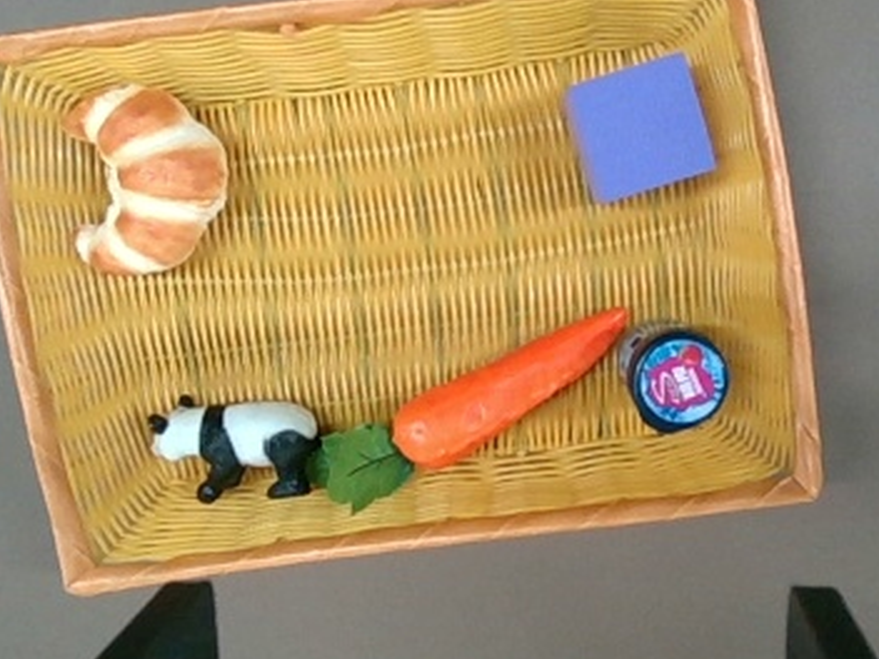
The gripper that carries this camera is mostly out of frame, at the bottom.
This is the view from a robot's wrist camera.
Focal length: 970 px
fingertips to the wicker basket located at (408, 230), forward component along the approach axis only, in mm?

385 millimeters

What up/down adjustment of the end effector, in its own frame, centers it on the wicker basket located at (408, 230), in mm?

55 millimeters up

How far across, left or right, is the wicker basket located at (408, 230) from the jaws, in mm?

77 millimeters to the left

